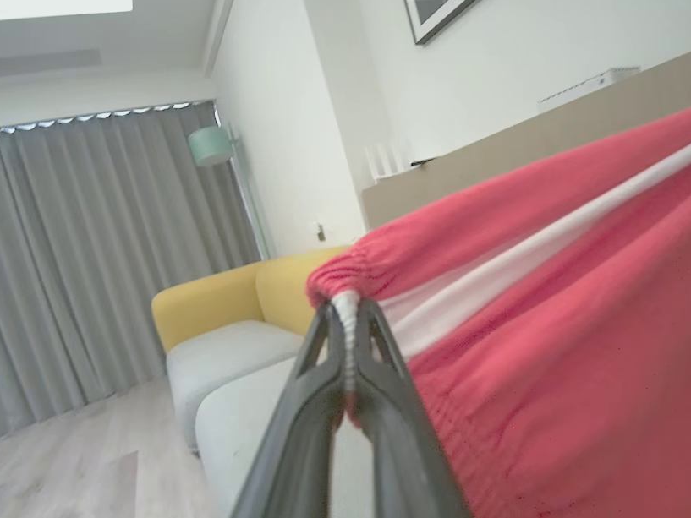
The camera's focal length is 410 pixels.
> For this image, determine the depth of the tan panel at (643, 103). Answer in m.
0.794 metres
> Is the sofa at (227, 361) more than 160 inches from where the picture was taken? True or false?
False
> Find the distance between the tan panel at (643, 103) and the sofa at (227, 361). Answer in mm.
1557 millimetres
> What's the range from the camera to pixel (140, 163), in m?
3.237 metres
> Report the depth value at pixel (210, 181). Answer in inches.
136.6 inches
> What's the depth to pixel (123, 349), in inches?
120.5 inches
